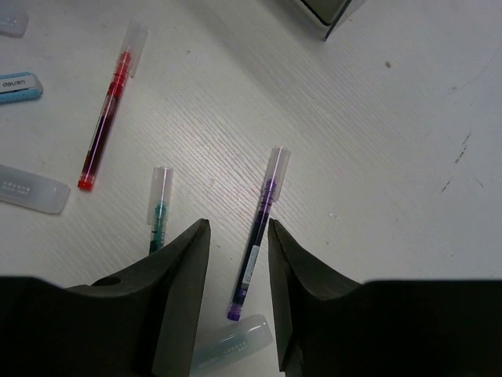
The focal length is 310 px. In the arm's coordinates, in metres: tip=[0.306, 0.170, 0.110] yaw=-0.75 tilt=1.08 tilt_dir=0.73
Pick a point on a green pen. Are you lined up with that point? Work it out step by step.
Green pen: pixel (160, 206)
Where the gripper would land if lowered vertically: (221, 235)
Gap right in the image ≈ -0.047 m
Gap up in the image ≈ 0.021 m
Image right, in the arm's axes = (cos(yaw), sin(yaw)) = (cos(-0.75), sin(-0.75)) = (0.732, -0.682)
Image up, in the arm's axes = (-sin(yaw), cos(yaw)) = (0.682, 0.732)
Move = gap right × image right + gap up × image up = -0.047 × (0.732, -0.682) + 0.021 × (0.682, 0.732) = (-0.020, 0.047) m
Goal = tip + move = (0.306, 0.170) + (-0.020, 0.047) = (0.286, 0.217) m
Distance to move = √((-0.020)² + 0.047²) = 0.051 m
Lined up (within 0.02 m)? 0.051 ≥ 0.02, so no
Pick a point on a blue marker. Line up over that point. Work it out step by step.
Blue marker: pixel (17, 86)
Where the gripper would land if lowered vertically: (221, 235)
Gap right in the image ≈ -0.153 m
Gap up in the image ≈ 0.104 m
Image right, in the arm's axes = (cos(yaw), sin(yaw)) = (cos(-0.75), sin(-0.75)) = (0.732, -0.682)
Image up, in the arm's axes = (-sin(yaw), cos(yaw)) = (0.682, 0.732)
Move = gap right × image right + gap up × image up = -0.153 × (0.732, -0.682) + 0.104 × (0.682, 0.732) = (-0.041, 0.180) m
Goal = tip + move = (0.306, 0.170) + (-0.041, 0.180) = (0.265, 0.350) m
Distance to move = √((-0.041)² + 0.180²) = 0.185 m
Lined up already (within 0.02 m)? 0.185 ≥ 0.02, so no
